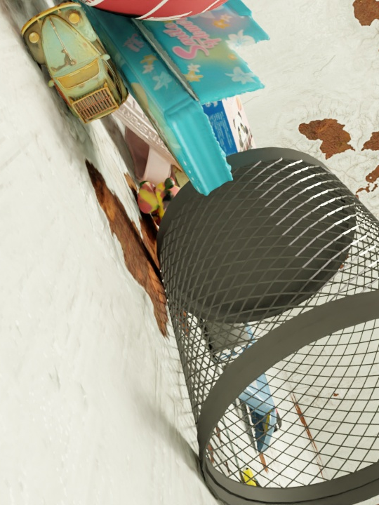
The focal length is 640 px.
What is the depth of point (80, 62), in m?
0.44
